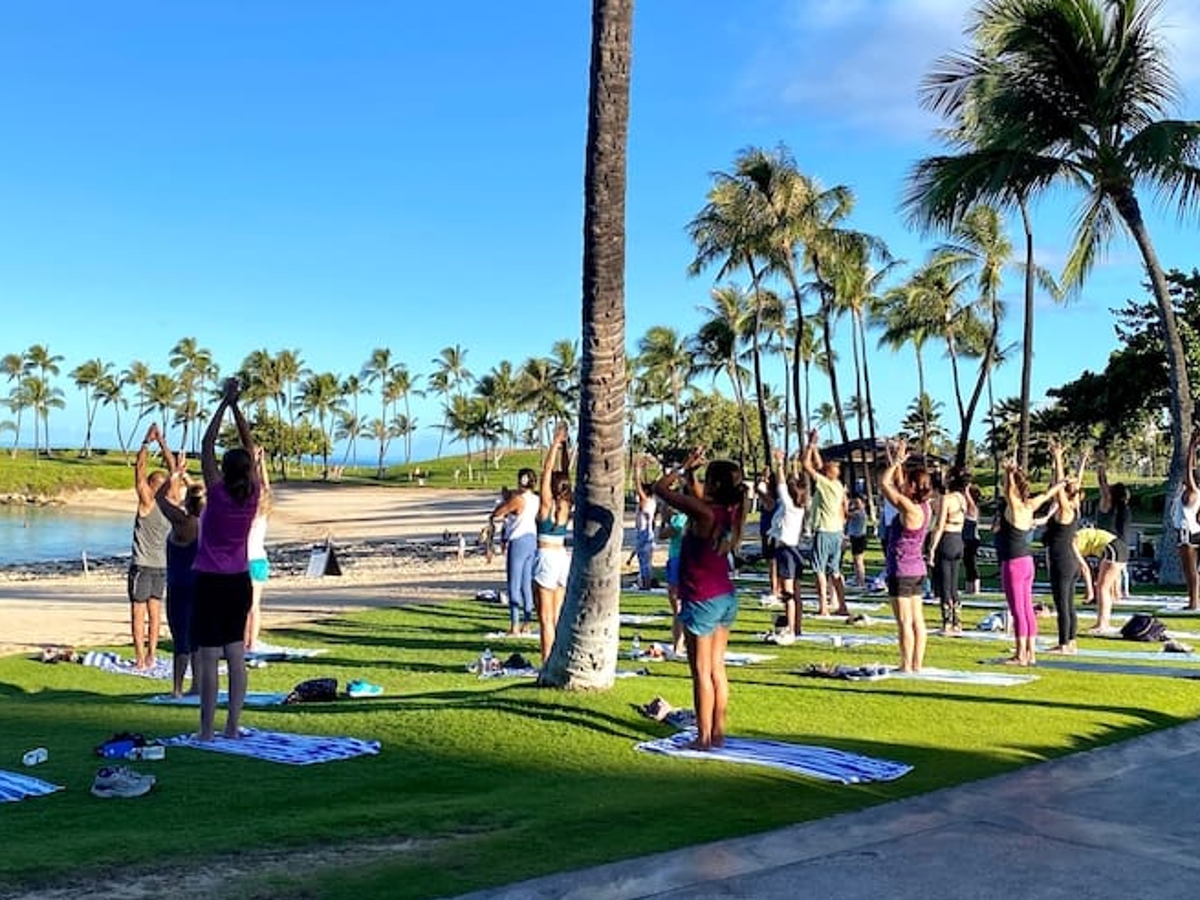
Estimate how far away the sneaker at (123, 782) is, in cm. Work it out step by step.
Edge pixels: (92, 782), (156, 782)
Physical span across the line of sight ≈ 31.9 cm
Apparent span = 156 − 92 = 64 px
Focal length ≈ 1190 px
Depth = focal length × physical span ÷ apparent span = 1190 × 31.9 ÷ 64 = 593.1 cm
